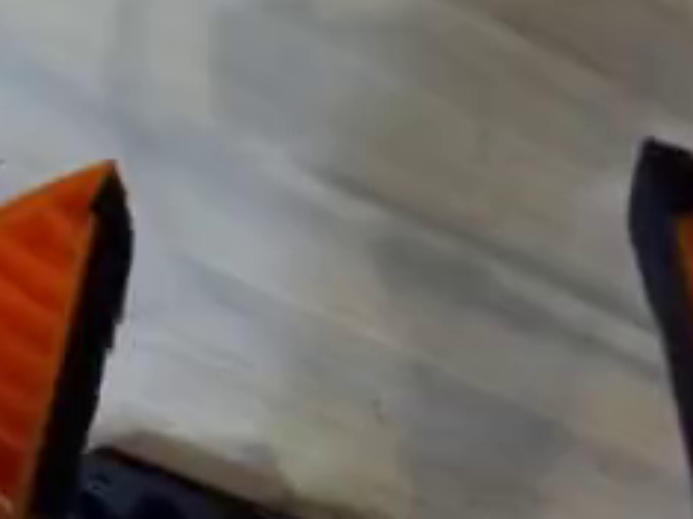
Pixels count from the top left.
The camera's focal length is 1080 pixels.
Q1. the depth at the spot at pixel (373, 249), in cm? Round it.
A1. 46

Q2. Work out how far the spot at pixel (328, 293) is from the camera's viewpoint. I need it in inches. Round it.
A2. 18

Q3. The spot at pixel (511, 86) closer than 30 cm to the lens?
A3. No.

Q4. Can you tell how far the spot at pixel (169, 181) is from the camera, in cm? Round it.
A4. 44

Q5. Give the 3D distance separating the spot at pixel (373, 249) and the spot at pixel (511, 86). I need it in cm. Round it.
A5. 9

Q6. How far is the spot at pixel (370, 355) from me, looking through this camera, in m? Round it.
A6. 0.48

